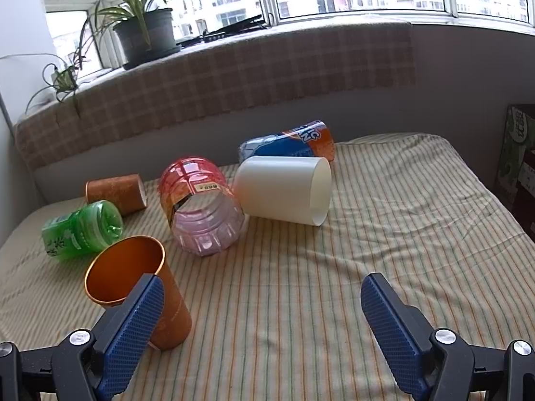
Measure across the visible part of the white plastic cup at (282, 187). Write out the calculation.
Real span ≈ 6.7 cm
Edge pixels: (281, 220), (283, 157)
Apparent span = √((283 - 281)² + (220 - 157)²) = 63 px
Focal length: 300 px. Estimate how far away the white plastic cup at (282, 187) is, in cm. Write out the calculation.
Distance from the camera = focal length · real span / apparent span = 300 · 6.7 / 63 = 31.9 cm
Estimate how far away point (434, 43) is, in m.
0.465
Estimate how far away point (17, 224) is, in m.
0.546
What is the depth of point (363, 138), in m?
0.459
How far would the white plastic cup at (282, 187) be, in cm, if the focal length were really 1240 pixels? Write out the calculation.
Distance from the camera = focal length · real span / apparent span = 1240 · 6.7 / 63 = 131.9 cm
